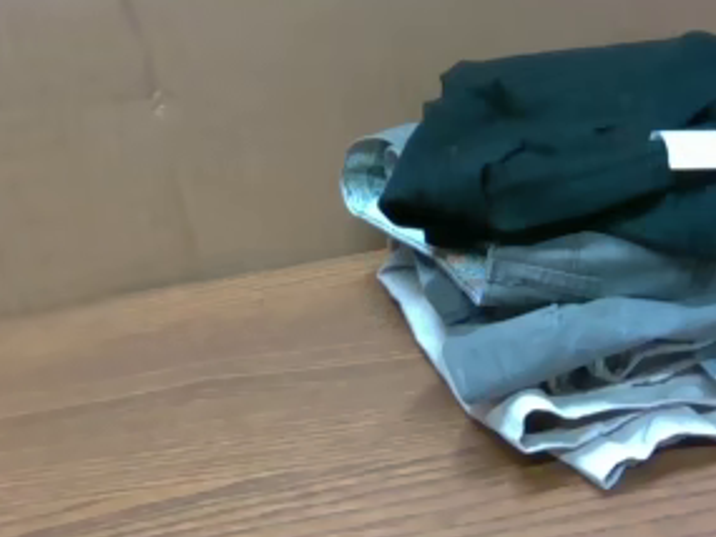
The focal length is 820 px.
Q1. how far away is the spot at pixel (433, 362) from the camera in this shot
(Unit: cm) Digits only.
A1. 47.7

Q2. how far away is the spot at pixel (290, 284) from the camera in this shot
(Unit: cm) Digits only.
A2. 60.7

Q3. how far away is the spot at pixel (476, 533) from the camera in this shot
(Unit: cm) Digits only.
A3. 35.1

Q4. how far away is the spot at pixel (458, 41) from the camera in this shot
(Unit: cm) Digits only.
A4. 58.4

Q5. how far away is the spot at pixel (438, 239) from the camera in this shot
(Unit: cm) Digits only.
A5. 40.2

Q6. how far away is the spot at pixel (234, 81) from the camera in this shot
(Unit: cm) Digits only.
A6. 58.2

